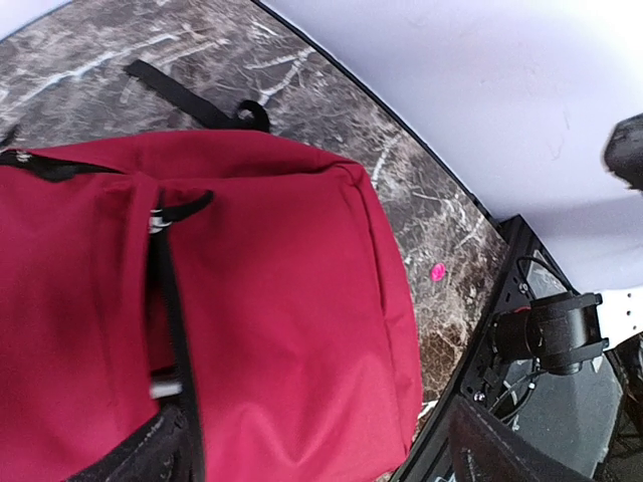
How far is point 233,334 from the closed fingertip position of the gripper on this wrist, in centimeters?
9.9

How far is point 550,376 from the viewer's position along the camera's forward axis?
16.64 inches

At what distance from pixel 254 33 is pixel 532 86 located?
0.379 metres

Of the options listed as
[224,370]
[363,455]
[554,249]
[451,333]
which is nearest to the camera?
[224,370]

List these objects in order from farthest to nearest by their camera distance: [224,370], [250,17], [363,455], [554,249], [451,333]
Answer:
[554,249] → [250,17] → [451,333] → [363,455] → [224,370]

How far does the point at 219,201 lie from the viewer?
22.5 centimetres

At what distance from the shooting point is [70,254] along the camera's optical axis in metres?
0.175

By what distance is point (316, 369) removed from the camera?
0.200 m

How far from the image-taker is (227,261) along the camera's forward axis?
20.8cm

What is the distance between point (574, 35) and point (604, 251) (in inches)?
13.84

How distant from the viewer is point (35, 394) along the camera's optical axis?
0.151 metres

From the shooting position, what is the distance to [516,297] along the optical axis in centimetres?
42.8

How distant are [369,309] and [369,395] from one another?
0.058 m

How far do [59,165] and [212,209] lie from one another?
0.428ft

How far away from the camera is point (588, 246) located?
1.465 feet

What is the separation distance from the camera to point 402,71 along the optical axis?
452mm

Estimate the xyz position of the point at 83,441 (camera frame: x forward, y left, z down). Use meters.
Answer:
(0.155, 0.141, 0.122)

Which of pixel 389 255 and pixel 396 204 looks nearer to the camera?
pixel 389 255

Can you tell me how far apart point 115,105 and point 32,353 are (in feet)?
0.867

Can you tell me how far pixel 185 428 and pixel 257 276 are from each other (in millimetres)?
126

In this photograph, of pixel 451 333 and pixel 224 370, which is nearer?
pixel 224 370

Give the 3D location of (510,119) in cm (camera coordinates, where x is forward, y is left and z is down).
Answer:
(40.5, -27.6, -17.0)

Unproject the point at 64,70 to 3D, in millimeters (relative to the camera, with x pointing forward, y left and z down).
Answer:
(293, 287, -198)

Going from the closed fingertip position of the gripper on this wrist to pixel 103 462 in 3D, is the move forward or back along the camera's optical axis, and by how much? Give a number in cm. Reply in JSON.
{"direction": "back", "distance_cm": 3.7}

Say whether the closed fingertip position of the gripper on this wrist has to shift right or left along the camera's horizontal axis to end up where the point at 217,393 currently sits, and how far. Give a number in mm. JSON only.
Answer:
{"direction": "left", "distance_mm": 49}

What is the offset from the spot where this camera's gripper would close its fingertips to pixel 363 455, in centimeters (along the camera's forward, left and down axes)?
(10.5, -3.1, 8.8)

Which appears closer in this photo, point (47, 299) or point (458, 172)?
point (47, 299)
